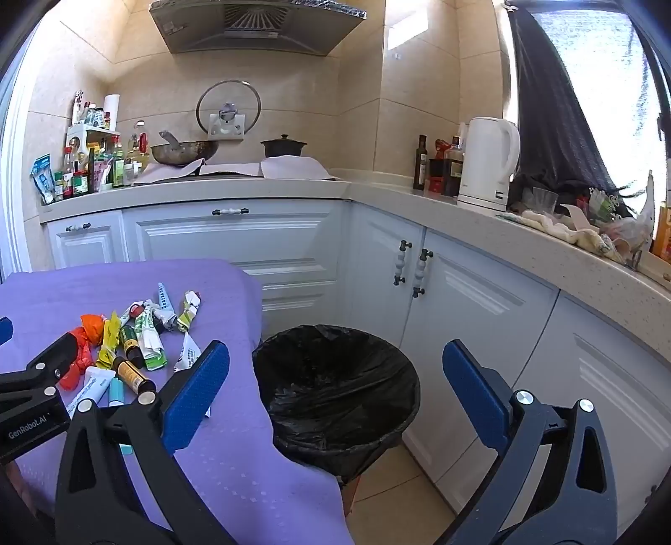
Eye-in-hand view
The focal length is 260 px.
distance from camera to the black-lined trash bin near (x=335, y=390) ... 42.8 cm
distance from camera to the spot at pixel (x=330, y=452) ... 24.0 cm
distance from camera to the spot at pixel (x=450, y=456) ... 48.2 cm
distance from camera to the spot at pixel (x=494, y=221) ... 35.9 cm
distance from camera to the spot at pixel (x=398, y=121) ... 91.4 cm
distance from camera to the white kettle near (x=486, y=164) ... 56.9 cm
